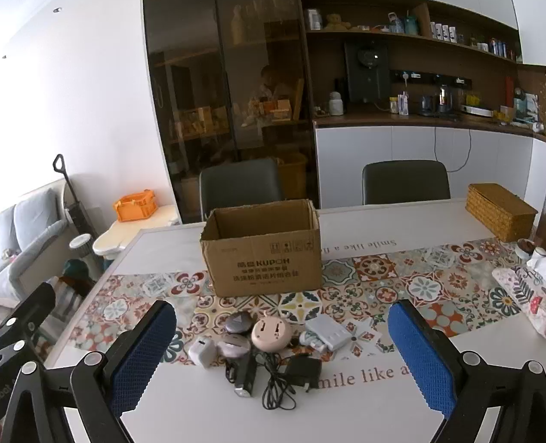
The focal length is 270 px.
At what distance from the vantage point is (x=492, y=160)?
1.136 metres

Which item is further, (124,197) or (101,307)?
(124,197)

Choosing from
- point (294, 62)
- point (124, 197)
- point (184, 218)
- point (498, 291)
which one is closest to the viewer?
point (498, 291)

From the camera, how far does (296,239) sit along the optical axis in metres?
0.484

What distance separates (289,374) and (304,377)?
24mm

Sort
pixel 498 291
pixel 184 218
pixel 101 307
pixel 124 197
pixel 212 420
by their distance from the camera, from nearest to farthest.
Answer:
pixel 212 420 < pixel 498 291 < pixel 101 307 < pixel 184 218 < pixel 124 197

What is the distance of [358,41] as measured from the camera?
125.5 centimetres

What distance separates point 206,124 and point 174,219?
2.069ft

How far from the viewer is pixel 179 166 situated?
4.741 feet

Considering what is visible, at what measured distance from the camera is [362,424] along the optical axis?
271 millimetres

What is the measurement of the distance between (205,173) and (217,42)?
2.292 ft

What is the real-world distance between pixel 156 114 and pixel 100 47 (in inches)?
39.35

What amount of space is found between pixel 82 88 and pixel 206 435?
230.3 centimetres

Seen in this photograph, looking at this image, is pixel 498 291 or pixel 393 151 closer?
pixel 498 291

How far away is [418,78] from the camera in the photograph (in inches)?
52.65

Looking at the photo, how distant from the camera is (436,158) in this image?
3.893ft

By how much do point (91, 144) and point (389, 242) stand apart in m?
2.148

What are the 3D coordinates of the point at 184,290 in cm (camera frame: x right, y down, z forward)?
(-21.2, 16.4, 59.4)

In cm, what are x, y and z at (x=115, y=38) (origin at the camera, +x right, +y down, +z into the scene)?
(-116.3, -135.1, 133.7)

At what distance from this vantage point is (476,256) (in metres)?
0.534

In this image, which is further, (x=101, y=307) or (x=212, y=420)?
(x=101, y=307)

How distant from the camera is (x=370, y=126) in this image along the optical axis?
116.4cm

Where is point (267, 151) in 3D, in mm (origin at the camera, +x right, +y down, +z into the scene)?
(-30, -386, 1437)
